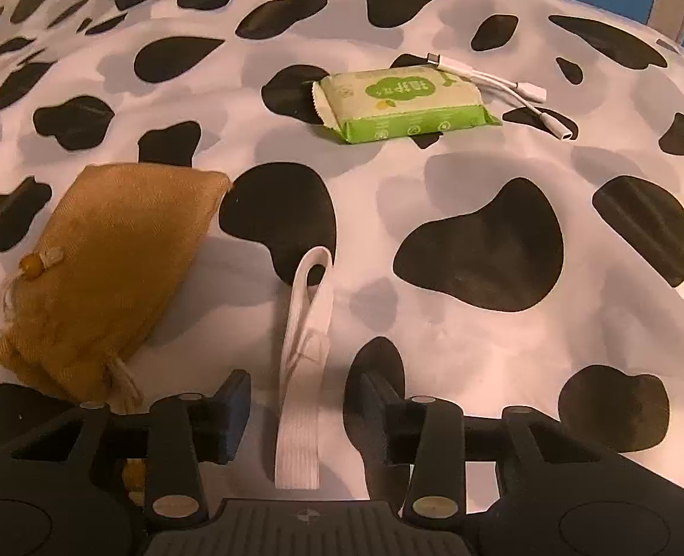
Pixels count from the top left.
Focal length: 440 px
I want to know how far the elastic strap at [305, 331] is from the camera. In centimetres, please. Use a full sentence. Seen from the camera, the elastic strap at [305, 331] lies at a depth of 17.5 centimeters.
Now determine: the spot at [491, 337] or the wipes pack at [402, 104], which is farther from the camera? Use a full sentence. When the spot at [491, 337] and the wipes pack at [402, 104] are compared by camera distance, the farther is the wipes pack.
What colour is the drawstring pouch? The drawstring pouch is brown.
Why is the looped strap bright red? The looped strap isn't red; it is white.
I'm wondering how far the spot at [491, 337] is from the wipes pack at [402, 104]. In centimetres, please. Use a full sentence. distance from the wipes pack at [402, 104] to the spot at [491, 337] is roughly 13.9 centimeters
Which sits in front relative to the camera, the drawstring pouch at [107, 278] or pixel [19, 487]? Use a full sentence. Looking at the drawstring pouch at [107, 278] and pixel [19, 487], the camera sits closer to pixel [19, 487].
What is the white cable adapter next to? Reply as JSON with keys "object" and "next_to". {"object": "white cable adapter", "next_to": "wipes pack"}
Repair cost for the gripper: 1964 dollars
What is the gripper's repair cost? The gripper's repair cost is 1964 dollars.
